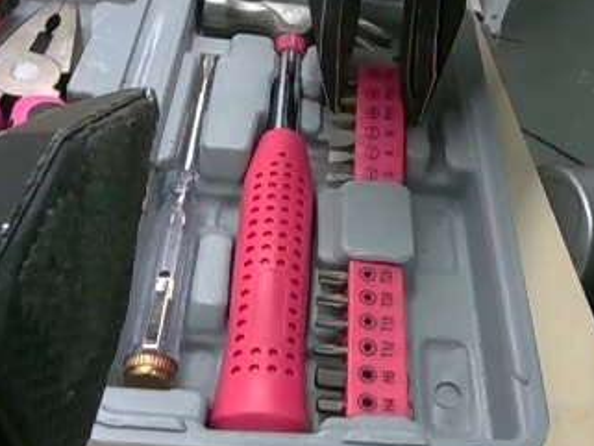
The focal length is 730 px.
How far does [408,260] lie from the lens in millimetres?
213

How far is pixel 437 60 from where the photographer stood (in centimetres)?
24.8

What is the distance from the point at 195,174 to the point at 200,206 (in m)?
0.012

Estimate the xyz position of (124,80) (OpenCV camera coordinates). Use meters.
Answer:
(-0.059, -0.049, 0.254)

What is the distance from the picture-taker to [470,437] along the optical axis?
0.182 m

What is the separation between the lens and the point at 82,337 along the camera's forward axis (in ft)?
0.248

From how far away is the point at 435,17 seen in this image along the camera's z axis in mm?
242

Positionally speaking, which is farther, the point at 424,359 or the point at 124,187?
the point at 424,359

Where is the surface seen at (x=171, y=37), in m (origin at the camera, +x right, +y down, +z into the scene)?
(-0.045, -0.066, 0.263)

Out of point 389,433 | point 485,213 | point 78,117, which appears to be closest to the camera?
point 78,117

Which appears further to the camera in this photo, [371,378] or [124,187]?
[371,378]

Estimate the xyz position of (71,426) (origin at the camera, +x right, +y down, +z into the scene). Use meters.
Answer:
(-0.022, 0.020, 0.074)

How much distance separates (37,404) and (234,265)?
150 mm

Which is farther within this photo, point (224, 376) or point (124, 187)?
point (224, 376)

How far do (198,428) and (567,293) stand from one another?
12.4cm

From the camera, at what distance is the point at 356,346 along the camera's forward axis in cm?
19.6

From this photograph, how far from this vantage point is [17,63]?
0.834 feet

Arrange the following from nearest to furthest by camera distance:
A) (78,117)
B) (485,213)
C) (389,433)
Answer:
(78,117)
(389,433)
(485,213)

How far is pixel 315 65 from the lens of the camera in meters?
0.269

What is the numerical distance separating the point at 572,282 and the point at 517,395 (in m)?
0.057

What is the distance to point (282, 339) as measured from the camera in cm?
19.3

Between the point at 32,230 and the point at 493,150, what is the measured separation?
0.206 metres

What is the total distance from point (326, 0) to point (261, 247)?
92 mm
